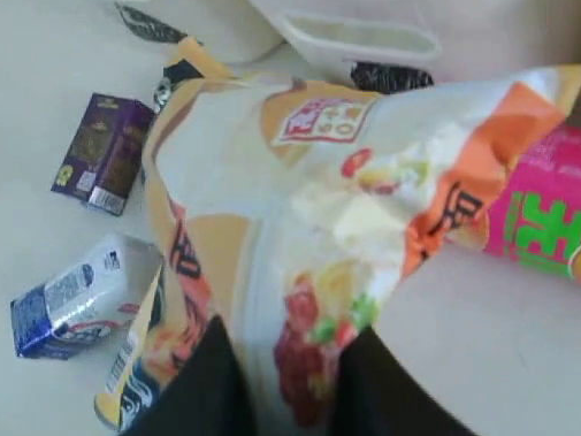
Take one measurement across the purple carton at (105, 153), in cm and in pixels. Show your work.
Physical span ≈ 9.1 cm
Endpoints: (85, 204), (127, 99)
Span in pixels = √((127 − 85)² + (204 − 99)²) = 113 px
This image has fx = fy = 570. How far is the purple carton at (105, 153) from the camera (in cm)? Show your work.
Depth = focal length × physical span / span in pixels = 570 × 9.1 / 113 = 45.9 cm
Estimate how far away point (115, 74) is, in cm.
50.8
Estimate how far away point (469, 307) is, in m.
0.308
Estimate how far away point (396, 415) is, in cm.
7.9
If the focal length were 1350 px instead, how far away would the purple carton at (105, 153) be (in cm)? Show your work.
Depth = focal length × physical span / span in pixels = 1350 × 9.1 / 113 = 108.7 cm
